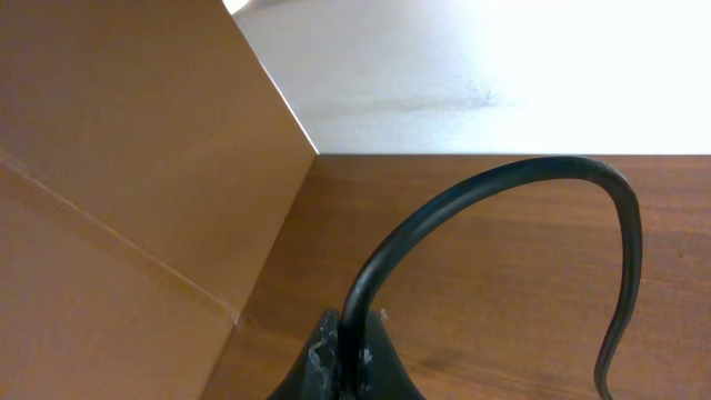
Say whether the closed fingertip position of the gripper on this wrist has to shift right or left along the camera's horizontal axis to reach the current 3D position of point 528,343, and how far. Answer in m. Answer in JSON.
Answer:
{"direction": "right", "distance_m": 0.238}

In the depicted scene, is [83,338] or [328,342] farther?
[83,338]

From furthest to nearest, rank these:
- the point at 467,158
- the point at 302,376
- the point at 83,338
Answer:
the point at 467,158, the point at 83,338, the point at 302,376

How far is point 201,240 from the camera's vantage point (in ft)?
2.007

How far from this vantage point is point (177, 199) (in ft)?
1.867

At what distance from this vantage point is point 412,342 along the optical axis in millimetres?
551

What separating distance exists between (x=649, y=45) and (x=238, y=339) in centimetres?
78.2

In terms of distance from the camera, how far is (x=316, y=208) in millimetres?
793

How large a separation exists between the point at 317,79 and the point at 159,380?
58.5 centimetres

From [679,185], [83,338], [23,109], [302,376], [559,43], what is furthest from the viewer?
[679,185]

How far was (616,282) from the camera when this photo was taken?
0.503m

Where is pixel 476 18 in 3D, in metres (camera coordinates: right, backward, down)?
(0.171, -0.514, -0.261)

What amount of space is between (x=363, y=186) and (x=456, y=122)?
9.13 inches

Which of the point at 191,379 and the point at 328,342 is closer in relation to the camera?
the point at 328,342

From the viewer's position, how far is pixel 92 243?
0.464 meters

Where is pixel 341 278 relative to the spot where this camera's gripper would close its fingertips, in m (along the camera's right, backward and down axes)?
(-0.027, -0.568, 0.109)

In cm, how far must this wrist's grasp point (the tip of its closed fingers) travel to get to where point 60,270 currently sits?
49.9

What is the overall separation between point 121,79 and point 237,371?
1.626 feet

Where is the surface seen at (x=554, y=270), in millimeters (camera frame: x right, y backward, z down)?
(300, -542, 106)

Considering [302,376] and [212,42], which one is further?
[212,42]

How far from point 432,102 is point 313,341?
644 mm

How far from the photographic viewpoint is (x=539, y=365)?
1.563 ft

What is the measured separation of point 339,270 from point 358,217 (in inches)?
4.75

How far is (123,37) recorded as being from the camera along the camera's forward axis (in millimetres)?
490

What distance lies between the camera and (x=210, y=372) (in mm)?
636

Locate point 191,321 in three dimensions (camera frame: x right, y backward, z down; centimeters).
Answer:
(-27.6, -60.0, 20.3)

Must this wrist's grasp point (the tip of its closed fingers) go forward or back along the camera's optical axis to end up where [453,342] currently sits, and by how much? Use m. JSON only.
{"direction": "forward", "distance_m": 0.436}
